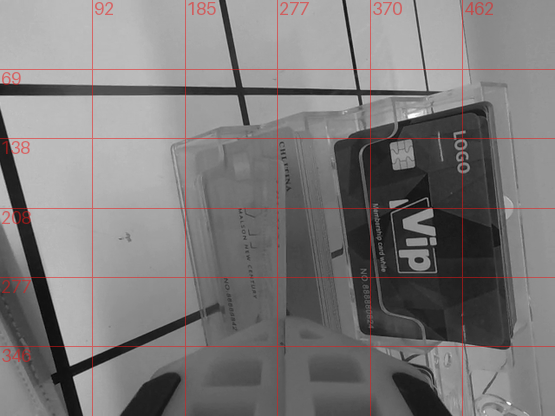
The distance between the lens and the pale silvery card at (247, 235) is 11.9 centimeters.
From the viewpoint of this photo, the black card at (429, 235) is 11.5 centimeters away.
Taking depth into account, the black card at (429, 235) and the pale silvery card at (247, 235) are 6.2 centimeters apart.
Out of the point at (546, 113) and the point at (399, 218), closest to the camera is the point at (399, 218).
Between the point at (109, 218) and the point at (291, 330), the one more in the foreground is the point at (291, 330).
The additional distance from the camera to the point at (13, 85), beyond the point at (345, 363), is 4.2 centimeters.
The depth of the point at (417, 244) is 11.8 centimeters.
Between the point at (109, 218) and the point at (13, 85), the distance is 5.3 centimeters.
